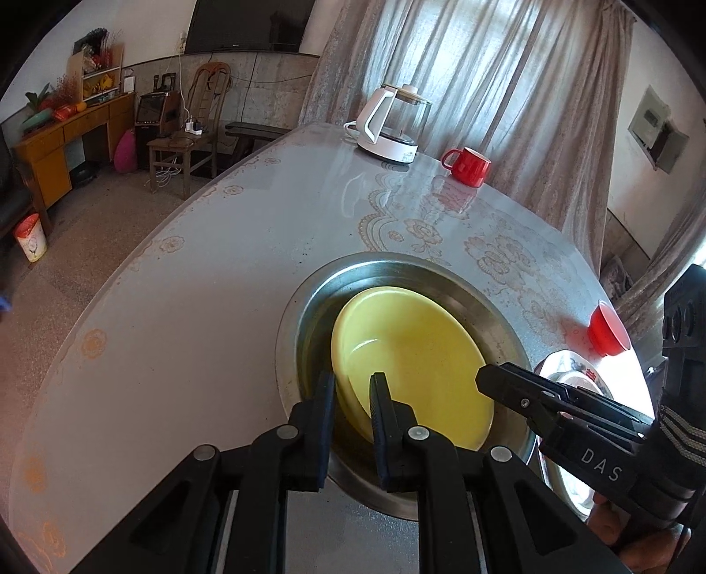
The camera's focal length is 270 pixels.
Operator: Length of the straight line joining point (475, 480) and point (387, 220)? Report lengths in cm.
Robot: It comes to 32.4 centimeters.
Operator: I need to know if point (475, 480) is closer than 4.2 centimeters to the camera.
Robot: nope
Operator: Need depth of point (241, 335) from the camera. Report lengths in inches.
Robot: I'd estimate 7.1 inches.
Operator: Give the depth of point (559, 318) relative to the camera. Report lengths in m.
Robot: Looks like 0.337 meters.
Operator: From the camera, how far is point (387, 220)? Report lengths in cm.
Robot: Maybe 34.1 centimeters.
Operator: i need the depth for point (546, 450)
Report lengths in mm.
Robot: Depth: 74 millimeters.
